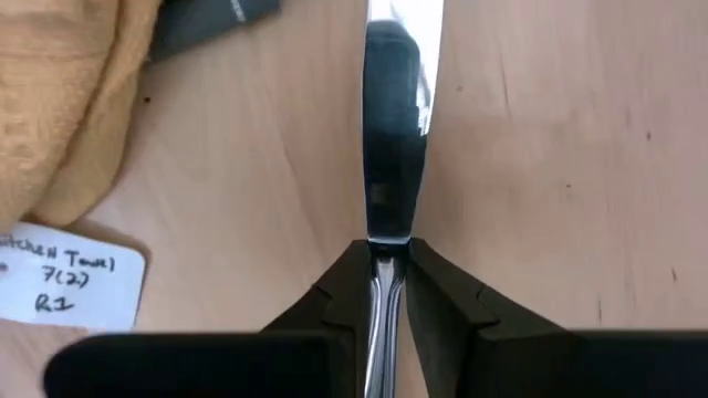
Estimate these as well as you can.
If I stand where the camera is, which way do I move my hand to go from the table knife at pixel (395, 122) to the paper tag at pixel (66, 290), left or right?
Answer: left
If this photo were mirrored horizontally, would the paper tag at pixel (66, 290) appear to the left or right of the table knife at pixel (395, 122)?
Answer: right
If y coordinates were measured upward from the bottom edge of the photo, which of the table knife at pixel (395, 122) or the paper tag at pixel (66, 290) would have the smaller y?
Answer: the paper tag
